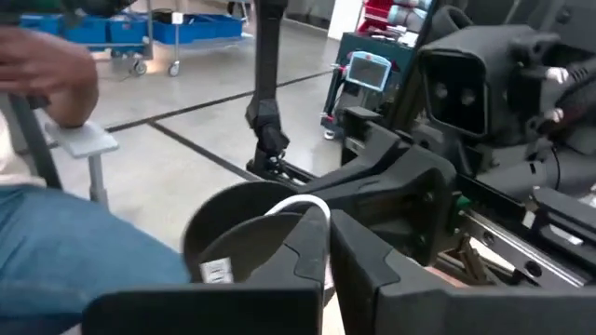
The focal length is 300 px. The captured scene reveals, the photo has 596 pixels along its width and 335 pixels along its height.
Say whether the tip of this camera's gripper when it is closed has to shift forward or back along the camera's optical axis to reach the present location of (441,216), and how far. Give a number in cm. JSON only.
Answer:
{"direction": "forward", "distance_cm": 3.3}

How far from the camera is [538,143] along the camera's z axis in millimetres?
162

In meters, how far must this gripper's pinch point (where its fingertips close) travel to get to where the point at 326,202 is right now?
0.037

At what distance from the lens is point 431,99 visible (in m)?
0.171

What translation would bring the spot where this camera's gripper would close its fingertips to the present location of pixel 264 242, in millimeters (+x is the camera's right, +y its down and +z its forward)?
(-24, 11, 12)

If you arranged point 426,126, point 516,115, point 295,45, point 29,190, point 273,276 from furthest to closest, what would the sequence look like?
point 295,45 > point 29,190 > point 426,126 > point 516,115 > point 273,276

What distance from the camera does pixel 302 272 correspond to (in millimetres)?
62

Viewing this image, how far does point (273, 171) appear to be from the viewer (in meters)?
0.674

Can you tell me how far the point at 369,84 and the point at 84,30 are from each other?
8.092 ft

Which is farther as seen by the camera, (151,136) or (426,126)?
(151,136)

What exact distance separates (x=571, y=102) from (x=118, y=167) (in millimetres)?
2041

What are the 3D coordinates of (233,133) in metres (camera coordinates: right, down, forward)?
(-0.525, -0.281, 2.401)

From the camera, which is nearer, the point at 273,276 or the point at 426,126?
the point at 273,276

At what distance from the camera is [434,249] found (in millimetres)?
149

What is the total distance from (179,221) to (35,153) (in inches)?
33.52

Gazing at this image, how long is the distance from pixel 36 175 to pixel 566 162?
1.009 metres

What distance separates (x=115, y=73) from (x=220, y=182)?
2.020m

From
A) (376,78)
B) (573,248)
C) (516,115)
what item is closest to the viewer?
(573,248)

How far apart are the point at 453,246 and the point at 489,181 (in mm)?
38

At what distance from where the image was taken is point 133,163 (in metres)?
1.860

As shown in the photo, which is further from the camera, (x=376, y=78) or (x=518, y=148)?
(x=376, y=78)

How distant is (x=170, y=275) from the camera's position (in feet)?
1.718

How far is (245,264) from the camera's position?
120 millimetres

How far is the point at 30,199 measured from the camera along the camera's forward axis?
2.018 feet

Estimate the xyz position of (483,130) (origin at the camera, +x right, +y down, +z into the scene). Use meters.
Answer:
(0.091, -0.019, 0.148)

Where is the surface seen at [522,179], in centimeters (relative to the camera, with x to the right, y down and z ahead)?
(12.1, 0.6, 16.2)

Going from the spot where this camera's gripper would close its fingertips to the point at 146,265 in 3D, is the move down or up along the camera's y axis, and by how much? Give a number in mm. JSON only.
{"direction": "down", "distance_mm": 153}
